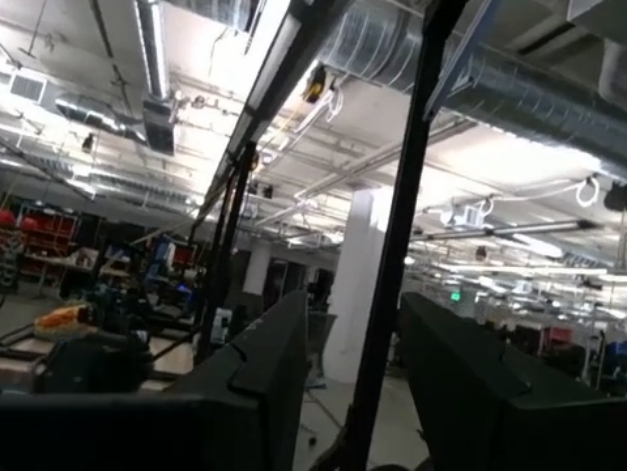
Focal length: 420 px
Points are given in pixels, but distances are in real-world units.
<question>Distance from the spot at pixel (247, 28) to the spot at pixel (345, 162)? A rough figure will do. Use a full sentence.</question>
<answer>The distance from the spot at pixel (345, 162) to the spot at pixel (247, 28) is 2.5 m.</answer>
<question>Find out if the spot at pixel (387, 135) is farther than 2 m from the camera
(Y/N)</question>
<answer>Y</answer>
<question>farther from camera: the spot at pixel (314, 285) or the spot at pixel (584, 49)? Use a full sentence.</question>
<answer>Of the spot at pixel (314, 285) and the spot at pixel (584, 49), the one farther from the camera is the spot at pixel (314, 285).</answer>
<question>Camera-wise, the spot at pixel (315, 251) or the spot at pixel (247, 28), which is closer? Use a full sentence.</question>
<answer>Checking the spot at pixel (315, 251) against the spot at pixel (247, 28), the one with less depth is the spot at pixel (247, 28).</answer>
<question>From where this photo was taken, how far away is the spot at pixel (345, 162)? A rough figure will do. Use a full sentence.</question>
<answer>The spot at pixel (345, 162) has a depth from the camera of 4.8 m.</answer>
<question>How much distance lies between the spot at pixel (387, 135) and the spot at pixel (314, 285), point to point? A rough figure will do. Use a full sentence.</question>
<answer>Measured in 3D, the distance from the spot at pixel (387, 135) to the spot at pixel (314, 285) is 2.2 m.</answer>
